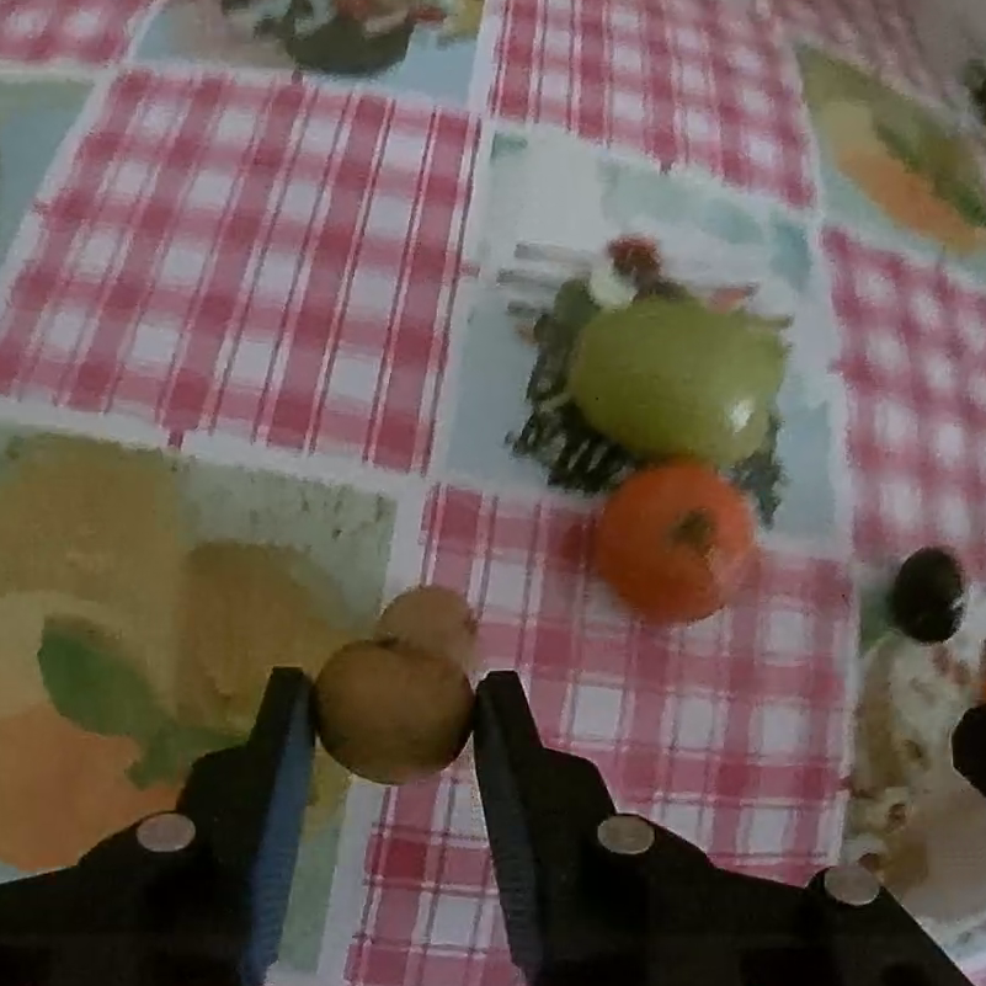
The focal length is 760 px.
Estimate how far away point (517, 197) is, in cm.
21.1
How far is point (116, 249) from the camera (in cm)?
19.5
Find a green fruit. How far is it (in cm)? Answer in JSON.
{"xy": [676, 377], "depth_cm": 16.1}
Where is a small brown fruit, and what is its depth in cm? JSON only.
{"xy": [395, 710], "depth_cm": 11.4}
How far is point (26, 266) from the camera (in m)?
0.19
